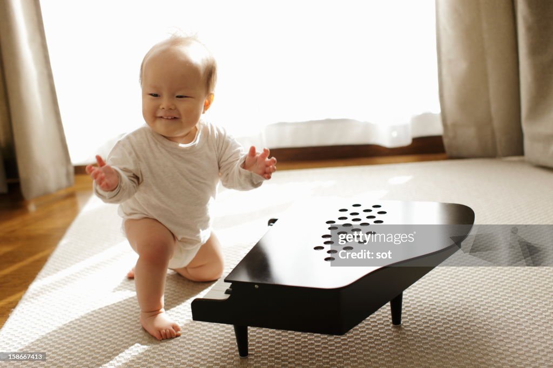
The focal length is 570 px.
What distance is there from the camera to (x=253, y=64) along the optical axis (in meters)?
2.04

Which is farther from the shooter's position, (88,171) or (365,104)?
(365,104)

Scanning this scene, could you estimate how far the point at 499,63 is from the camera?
6.28 feet

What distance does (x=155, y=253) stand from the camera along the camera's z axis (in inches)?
40.5

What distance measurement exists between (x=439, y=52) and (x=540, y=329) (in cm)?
127

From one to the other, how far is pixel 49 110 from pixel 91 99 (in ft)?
0.51

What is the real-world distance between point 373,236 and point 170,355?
38cm

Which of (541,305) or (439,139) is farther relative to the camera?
(439,139)

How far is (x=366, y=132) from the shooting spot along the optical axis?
2.13m

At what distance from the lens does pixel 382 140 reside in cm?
208

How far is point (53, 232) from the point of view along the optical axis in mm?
1594

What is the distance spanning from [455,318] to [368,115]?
3.97 feet

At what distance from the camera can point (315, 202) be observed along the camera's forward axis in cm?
111

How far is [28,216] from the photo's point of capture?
1.76 m

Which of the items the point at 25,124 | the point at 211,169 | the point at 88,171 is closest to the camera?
the point at 88,171

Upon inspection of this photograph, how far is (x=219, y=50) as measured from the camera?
200cm

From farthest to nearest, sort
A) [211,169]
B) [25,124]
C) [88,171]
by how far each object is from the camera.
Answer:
[25,124], [211,169], [88,171]

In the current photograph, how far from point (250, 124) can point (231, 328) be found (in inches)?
46.0

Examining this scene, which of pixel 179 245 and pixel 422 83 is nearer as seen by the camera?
pixel 179 245

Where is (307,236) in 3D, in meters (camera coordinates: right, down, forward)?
(0.05, 0.09, 0.95)

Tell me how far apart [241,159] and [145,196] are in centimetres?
19

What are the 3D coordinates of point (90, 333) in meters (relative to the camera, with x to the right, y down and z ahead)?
(-0.33, 0.27, 1.02)

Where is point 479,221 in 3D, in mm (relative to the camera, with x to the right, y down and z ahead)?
(499, 92, 1409)
